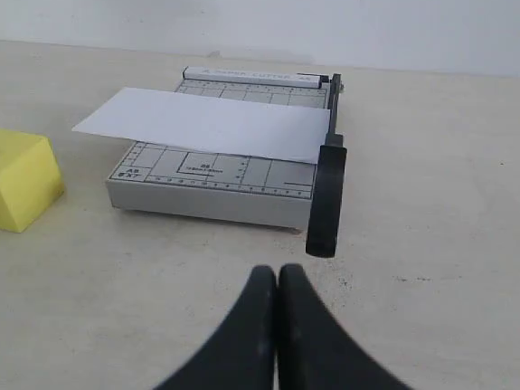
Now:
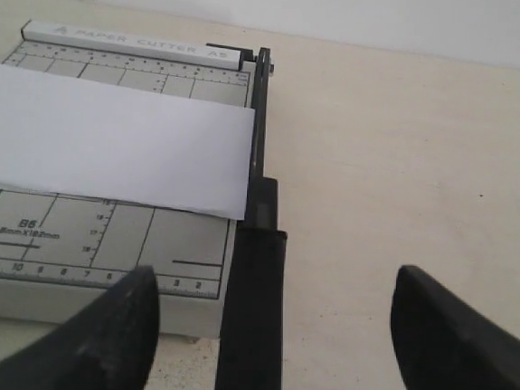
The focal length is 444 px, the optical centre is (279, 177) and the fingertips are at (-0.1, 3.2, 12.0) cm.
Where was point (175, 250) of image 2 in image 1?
[285, 178]
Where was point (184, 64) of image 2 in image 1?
[282, 87]
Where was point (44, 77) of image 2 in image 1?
[200, 97]
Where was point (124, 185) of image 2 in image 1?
[252, 147]
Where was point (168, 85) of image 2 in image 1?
[273, 99]
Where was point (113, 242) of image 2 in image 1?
[251, 174]
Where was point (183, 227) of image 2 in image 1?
[289, 168]
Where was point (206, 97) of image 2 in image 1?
[298, 104]
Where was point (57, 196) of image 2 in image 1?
[218, 154]
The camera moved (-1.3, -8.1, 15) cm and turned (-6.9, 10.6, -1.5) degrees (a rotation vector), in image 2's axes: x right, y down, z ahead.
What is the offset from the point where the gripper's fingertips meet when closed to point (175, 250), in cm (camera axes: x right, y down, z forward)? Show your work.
In image 1: (285, 178)
Lens distortion: small
Corrected for the turn = (285, 178) rotated by (6.9, -10.6, 1.5) degrees = (202, 123)
Shift in y = 123 - 250 = -127 px
Pixels from centre = 123 - 177 = -54 px
Depth = (focal length × move down - pixels from centre × move ahead) / shift = (444 × (-8.1) - (-54) × 15) / (-127) = (-3596.4 - (-810)) / (-127) = -2786.4 / (-127) = 21.9 cm
Right of the camera = (x - centre x) × depth / focal length = (175 - 279) × 21.9 / 444 = -5.1 cm
Down from the camera = (y - centre y) × depth / focal length = (250 - 177) × 21.9 / 444 = 3.6 cm
Offset = (right, down, depth) - fingertips = (-5.1, 3.6, 21.9) - (-0.1, 3.2, 12.0) = (-5.0, 0.4, 9.9) cm
Would the fingertips close on that exact spot? no
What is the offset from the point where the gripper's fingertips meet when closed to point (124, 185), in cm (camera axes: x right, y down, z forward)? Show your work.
In image 1: (252, 147)
Lens distortion: small
Corrected for the turn = (252, 147) rotated by (6.9, -10.6, 1.5) degrees = (168, 89)
Shift in y = 89 - 185 = -96 px
Pixels from centre = 89 - 177 = -88 px
Depth = (focal length × move down - pixels from centre × move ahead) / shift = (444 × (-8.1) - (-88) × 15) / (-96) = (-3596.4 - (-1320)) / (-96) = -2276.4 / (-96) = 23.7 cm
Right of the camera = (x - centre x) × depth / focal length = (124 - 279) × 23.7 / 444 = -8.3 cm
Down from the camera = (y - centre y) × depth / focal length = (185 - 177) × 23.7 / 444 = 0.4 cm
Offset = (right, down, depth) - fingertips = (-8.3, 0.4, 23.7) - (-0.1, 3.2, 12.0) = (-8.2, -2.8, 11.7) cm
Would the fingertips close on that exact spot? no
